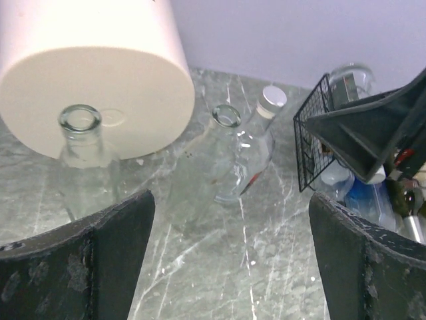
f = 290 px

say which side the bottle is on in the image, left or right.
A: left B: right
A
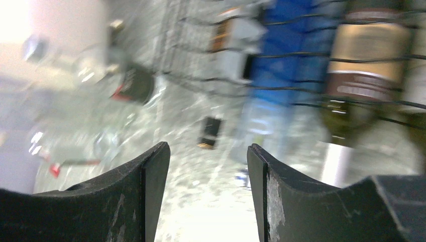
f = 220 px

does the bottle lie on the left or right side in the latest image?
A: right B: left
A
